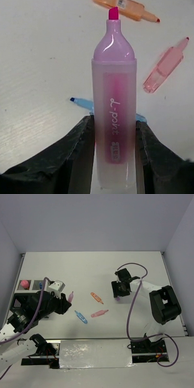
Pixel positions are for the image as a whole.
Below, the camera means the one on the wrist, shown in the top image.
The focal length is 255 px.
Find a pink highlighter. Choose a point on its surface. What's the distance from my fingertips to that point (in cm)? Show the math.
Where the fingertips would meet: at (114, 124), depth ~ 14.9 cm
Pink highlighter: at (112, 87), depth ~ 13.0 cm
Forward = object depth - fingertip depth = 13.0 - 14.9 = -1.9 cm
Right of the fingertips ~ 0.0 cm
Down from the fingertips ~ -2.1 cm
Straight-line distance = sqrt(forward**2 + right**2 + down**2) = sqrt((-1.9)**2 + 0.0**2 + (-2.1)**2) = 2.8 cm
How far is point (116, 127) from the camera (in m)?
0.138
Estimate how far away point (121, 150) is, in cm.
14.3
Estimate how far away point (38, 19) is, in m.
0.366
